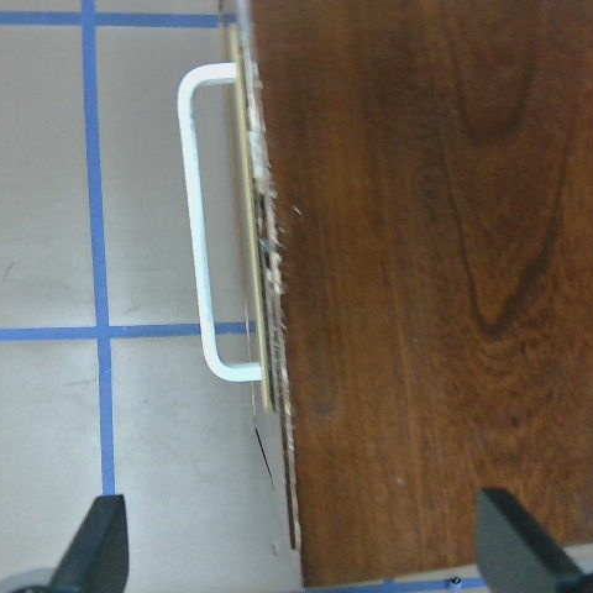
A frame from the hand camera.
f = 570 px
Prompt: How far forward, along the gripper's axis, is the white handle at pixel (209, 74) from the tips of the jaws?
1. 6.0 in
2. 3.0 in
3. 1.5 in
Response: 1. 6.0 in

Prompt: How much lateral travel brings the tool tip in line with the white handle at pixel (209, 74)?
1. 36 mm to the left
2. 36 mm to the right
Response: 1. 36 mm to the left

